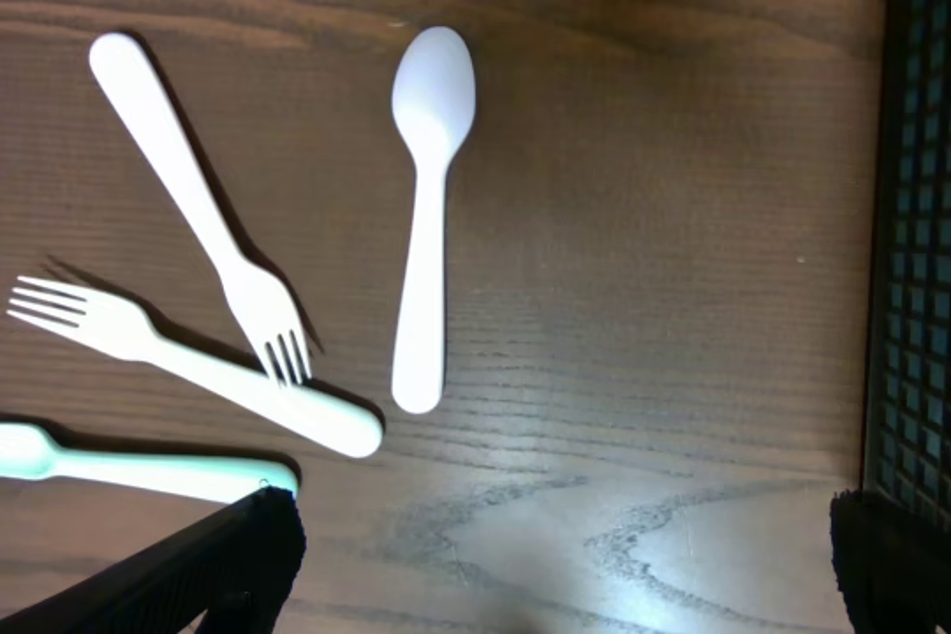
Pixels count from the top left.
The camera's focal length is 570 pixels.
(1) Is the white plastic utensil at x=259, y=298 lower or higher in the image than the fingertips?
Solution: higher
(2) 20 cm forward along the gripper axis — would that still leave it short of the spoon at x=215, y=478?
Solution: no
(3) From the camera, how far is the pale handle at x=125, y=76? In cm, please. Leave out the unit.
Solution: 22.9
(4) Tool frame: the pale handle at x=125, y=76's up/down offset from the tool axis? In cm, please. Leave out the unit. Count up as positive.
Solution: 5.9
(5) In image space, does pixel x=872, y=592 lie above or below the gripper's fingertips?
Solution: below
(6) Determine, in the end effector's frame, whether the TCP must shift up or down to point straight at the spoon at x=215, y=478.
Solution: down
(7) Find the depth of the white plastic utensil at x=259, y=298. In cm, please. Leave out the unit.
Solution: 24.2
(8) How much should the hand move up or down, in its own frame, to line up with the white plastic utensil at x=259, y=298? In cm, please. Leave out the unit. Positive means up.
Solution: -2.7
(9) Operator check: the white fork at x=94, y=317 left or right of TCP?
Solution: left
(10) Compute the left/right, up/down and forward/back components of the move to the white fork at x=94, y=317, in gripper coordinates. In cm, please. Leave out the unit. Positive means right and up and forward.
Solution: (-20.1, -3.6, 14.9)
